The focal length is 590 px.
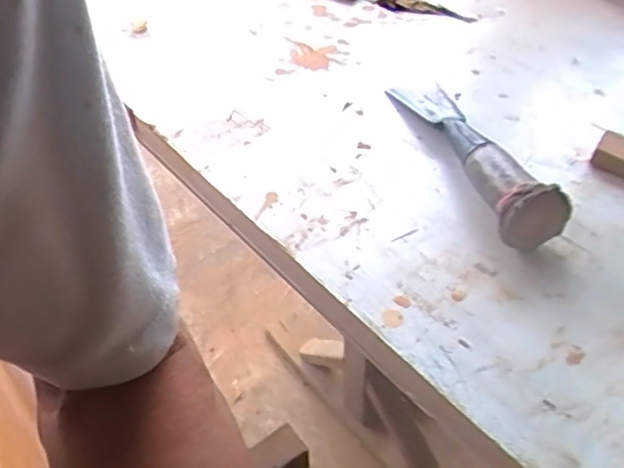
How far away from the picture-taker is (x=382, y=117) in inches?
22.56

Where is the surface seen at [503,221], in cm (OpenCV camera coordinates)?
(14.1, -0.9, 43.2)

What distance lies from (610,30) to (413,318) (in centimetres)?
47.2

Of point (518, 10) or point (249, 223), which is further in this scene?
point (518, 10)

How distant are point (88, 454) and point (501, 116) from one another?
1.589 ft

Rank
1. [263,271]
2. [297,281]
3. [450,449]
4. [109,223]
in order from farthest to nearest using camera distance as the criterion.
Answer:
[263,271], [450,449], [297,281], [109,223]

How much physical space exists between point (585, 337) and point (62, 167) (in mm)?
346

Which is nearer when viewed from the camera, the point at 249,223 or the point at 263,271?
the point at 249,223

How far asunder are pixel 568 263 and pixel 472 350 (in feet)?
0.373

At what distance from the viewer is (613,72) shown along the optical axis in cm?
62.1

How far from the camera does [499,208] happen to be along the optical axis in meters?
0.433

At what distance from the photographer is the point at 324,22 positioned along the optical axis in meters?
0.696

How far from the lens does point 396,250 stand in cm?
44.9

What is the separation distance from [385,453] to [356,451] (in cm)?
6.1

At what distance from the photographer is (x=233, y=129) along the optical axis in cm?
55.4

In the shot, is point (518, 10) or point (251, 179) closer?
point (251, 179)

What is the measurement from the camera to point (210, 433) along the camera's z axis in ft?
0.832

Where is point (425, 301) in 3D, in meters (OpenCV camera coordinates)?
(0.080, 0.048, 0.417)

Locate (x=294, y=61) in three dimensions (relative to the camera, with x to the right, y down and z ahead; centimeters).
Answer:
(-1.9, -18.7, 63.8)

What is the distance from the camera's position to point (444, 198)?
1.598 ft

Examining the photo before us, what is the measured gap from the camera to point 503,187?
44.0 centimetres

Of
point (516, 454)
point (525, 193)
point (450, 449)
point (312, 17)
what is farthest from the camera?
point (450, 449)

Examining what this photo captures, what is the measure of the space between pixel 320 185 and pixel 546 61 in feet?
1.018
